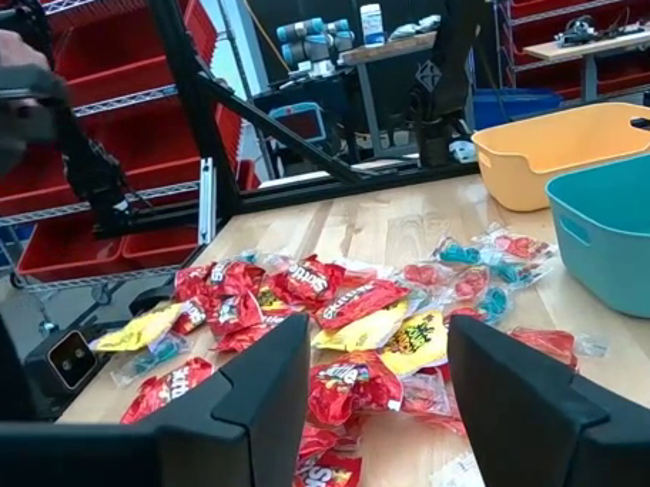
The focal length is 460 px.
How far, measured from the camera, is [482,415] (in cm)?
8.5

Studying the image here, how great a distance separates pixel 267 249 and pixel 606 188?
405mm

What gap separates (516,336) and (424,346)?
0.071 m

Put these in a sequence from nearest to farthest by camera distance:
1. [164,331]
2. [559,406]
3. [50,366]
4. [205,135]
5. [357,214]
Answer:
[559,406] < [50,366] < [164,331] < [357,214] < [205,135]

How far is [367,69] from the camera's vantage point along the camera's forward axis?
2622mm

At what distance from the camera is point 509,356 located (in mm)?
80

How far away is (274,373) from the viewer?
0.241 feet

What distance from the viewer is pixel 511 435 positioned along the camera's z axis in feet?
0.246

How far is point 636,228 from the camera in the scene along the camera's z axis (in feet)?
1.408

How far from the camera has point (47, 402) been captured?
1.377 feet

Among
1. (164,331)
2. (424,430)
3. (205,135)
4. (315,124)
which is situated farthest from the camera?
(315,124)

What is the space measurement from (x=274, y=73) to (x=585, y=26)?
1.861 meters

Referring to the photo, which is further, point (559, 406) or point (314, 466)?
point (314, 466)

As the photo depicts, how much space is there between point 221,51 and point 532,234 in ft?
5.236

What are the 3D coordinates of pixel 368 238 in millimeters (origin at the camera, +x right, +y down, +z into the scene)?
(56, -6, 588)

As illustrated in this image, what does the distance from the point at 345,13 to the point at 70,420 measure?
117.49 inches

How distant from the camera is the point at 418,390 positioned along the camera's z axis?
12.10 inches

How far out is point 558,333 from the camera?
333 mm

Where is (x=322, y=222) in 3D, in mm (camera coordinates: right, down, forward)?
(-2, -30, 681)

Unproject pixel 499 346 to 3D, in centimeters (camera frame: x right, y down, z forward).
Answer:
(3.3, 1.9, 8.5)

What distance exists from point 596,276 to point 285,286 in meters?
0.285

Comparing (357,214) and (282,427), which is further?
(357,214)

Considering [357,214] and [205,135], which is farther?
[205,135]
